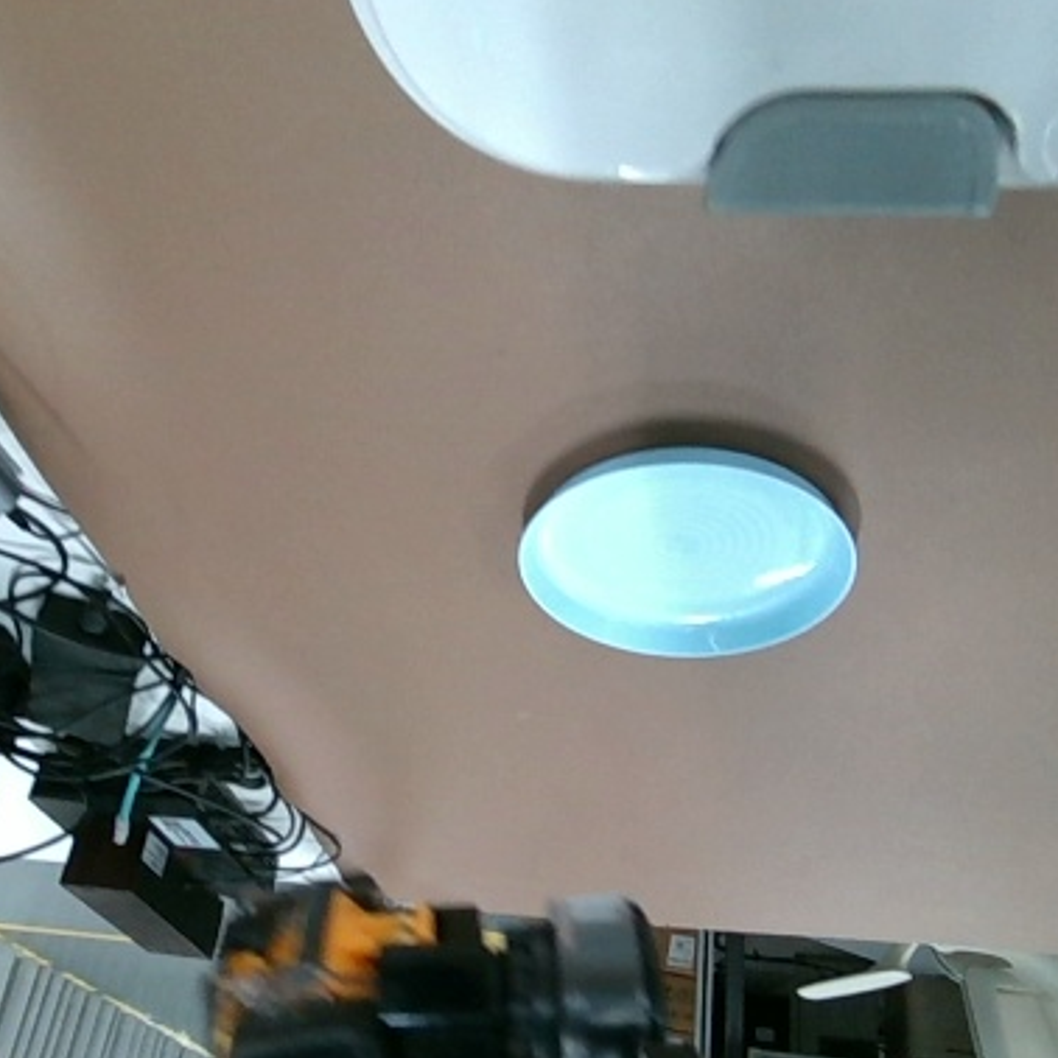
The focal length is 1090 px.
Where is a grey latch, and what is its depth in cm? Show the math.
Position in the image: (857, 149)
Edges: (715, 150), (1012, 154)
Size in the image = √((1012 - 715)² + (154 - 150)²) = 297 px
Physical size ≈ 6.5 cm
Depth = focal length × physical size / size in the image = 1090 × 6.5 / 297 = 23.9 cm
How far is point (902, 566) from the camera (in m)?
0.605
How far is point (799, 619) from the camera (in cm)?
64.0
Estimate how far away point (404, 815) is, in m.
1.042
